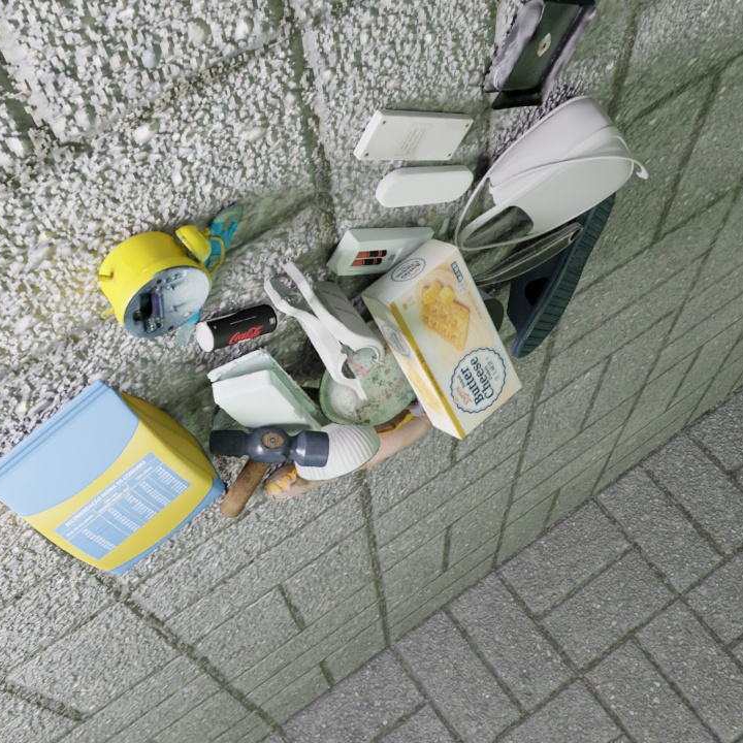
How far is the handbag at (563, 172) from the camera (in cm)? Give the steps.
Opposite edges: (455, 237), (625, 141)
True size: about 22.6 cm
Size in the image = sqrt((625 - 455)^2 + (237 - 141)^2) = 195 px
Focal length: about 950 px
Depth = focal length * true size / size in the image = 950 * 22.6 / 195 = 110.1 cm
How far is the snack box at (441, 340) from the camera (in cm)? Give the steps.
Opposite edges: (402, 260), (488, 417)
True size: about 20.1 cm
Size in the image = sqrt((488 - 402)^2 + (417 - 260)^2) = 179 px
Depth = focal length * true size / size in the image = 950 * 20.1 / 179 = 106.7 cm
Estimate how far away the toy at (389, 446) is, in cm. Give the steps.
Opposite edges: (265, 493), (430, 420)
True size: about 25.6 cm
Size in the image = sqrt((430 - 265)^2 + (493 - 420)^2) = 180 px
Depth = focal length * true size / size in the image = 950 * 25.6 / 180 = 135.1 cm
